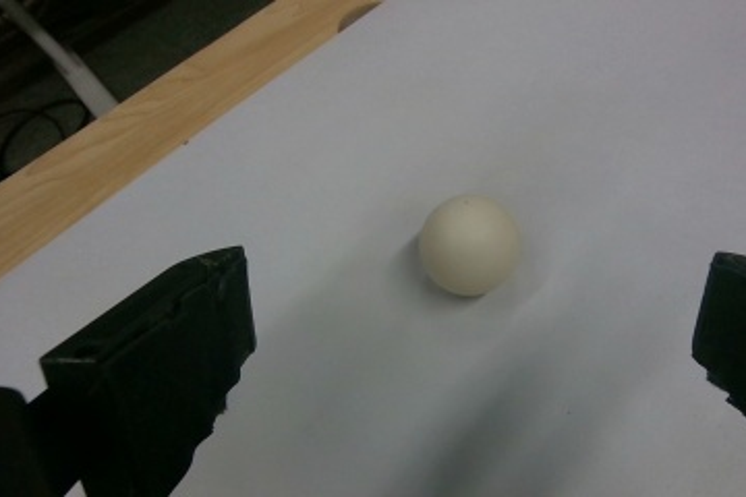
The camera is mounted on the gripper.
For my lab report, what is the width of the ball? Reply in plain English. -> The real width of the ball is roughly 3.9 cm.
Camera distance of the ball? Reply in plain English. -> The distance from the camera to the ball is 16.5 cm.
